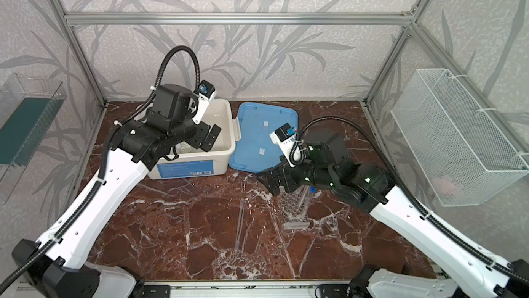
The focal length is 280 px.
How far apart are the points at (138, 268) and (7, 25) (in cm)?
75.6
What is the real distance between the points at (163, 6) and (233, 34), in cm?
26.8
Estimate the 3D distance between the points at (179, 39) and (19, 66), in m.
0.512
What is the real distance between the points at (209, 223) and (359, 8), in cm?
88.2
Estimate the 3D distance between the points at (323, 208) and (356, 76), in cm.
59.8
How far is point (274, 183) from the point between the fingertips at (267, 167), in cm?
10.4
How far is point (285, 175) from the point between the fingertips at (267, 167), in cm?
10.8
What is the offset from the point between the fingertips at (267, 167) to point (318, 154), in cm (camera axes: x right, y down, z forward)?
6.9, -5.3, -18.3
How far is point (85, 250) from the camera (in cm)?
42.0
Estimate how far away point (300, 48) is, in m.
1.090
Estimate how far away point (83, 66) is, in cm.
109.5
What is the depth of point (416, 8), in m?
0.934
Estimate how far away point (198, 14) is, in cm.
96.8
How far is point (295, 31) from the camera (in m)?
1.034
